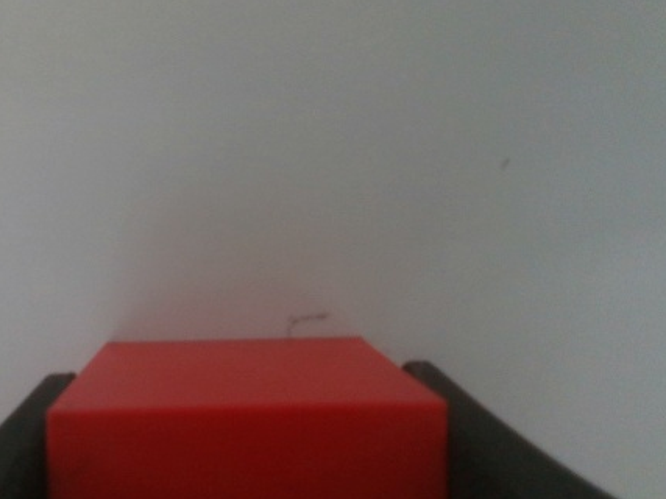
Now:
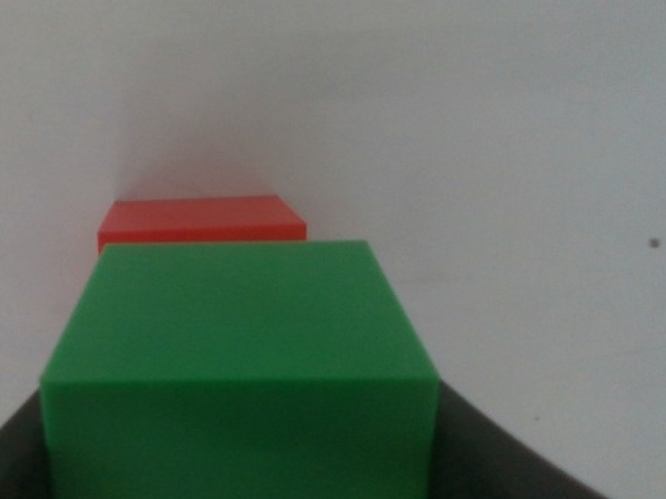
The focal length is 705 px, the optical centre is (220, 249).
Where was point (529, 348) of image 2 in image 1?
out of view
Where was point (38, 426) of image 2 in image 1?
on the gripper
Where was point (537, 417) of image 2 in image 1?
out of view
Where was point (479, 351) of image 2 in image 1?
out of view
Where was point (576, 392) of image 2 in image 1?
out of view
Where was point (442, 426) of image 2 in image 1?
on the gripper
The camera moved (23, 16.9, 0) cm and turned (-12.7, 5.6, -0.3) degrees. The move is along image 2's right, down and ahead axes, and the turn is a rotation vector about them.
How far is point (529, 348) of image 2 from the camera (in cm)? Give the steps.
In image 1: out of view, so can't triangulate
Depth ≈ 22.0 cm
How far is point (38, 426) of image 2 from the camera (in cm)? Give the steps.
In image 1: it moves with the camera, so can't triangulate
Depth ≈ 9.8 cm
